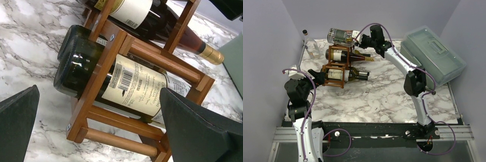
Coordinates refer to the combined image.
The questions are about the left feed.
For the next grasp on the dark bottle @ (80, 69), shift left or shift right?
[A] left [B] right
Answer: [A] left
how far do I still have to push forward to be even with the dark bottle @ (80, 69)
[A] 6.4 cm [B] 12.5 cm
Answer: [A] 6.4 cm
